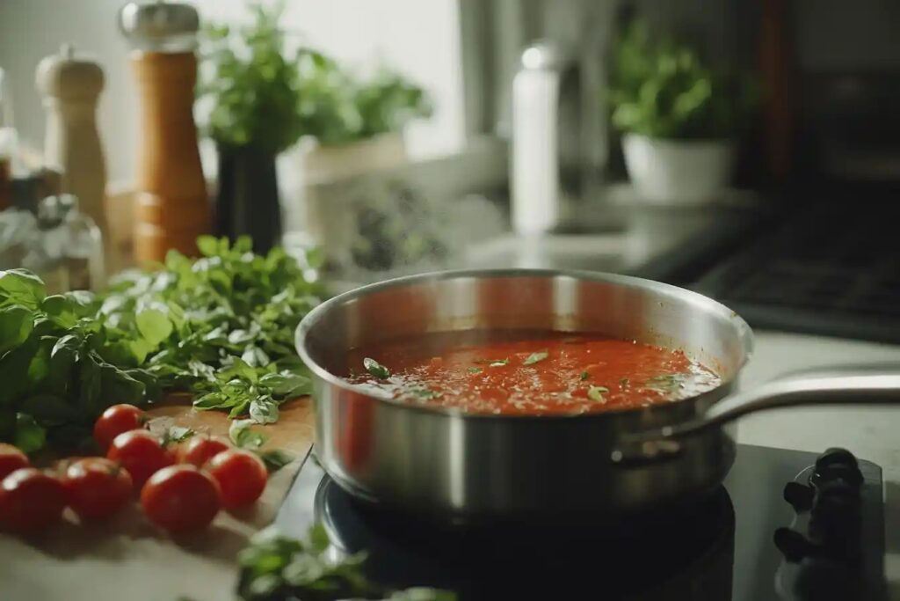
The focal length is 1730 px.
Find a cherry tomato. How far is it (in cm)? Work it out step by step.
Pixel: (181, 498)
Opposite edges: (141, 497), (221, 499)
Apparent size = sqrt((221 - 141)^2 + (499 - 497)^2) = 80 px
Real size: about 3.3 cm
Distance = focal length * real size / apparent size = 1730 * 3.3 / 80 = 71.4 cm
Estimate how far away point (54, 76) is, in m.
0.953
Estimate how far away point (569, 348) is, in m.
0.814
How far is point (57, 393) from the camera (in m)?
0.794
